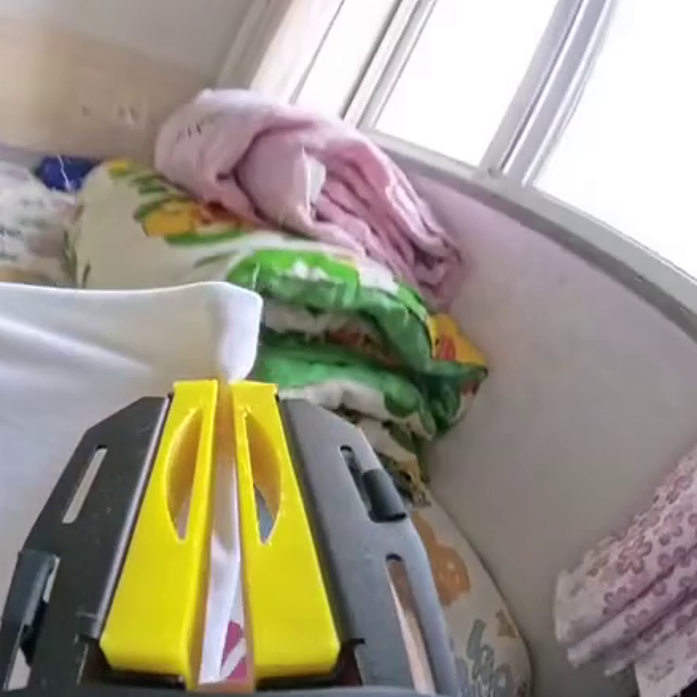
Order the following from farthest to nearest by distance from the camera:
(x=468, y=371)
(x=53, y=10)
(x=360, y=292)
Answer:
(x=53, y=10) > (x=468, y=371) > (x=360, y=292)

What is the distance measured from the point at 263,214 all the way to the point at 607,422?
0.89 m

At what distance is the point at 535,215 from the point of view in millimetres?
1154

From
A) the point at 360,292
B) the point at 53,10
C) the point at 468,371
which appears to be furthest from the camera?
the point at 53,10

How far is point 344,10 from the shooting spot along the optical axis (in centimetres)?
165.8

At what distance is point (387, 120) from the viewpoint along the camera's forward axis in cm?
194.3

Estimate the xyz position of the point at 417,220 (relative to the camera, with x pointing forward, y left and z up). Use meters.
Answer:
(1.078, -0.173, 0.305)

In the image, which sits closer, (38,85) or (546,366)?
(546,366)

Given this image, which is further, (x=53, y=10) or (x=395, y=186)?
(x=53, y=10)

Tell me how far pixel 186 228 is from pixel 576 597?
111.0 cm

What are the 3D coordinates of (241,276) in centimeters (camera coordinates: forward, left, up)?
(68.1, 16.3, 11.5)

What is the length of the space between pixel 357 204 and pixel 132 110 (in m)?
2.00

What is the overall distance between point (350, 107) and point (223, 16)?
1.16 meters

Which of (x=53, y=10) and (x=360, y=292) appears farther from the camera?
(x=53, y=10)

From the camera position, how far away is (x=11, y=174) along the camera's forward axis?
58.62 inches

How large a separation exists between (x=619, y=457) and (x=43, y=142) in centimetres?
270.9

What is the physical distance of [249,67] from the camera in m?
1.61

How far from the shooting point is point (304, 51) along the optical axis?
1592mm

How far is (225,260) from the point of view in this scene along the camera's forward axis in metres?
0.71

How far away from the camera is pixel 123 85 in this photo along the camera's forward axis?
2.07 meters

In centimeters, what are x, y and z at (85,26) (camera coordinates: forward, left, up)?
(178.0, 124.2, 178.2)

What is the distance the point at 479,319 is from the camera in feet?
4.05

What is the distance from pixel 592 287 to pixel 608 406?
0.28 m
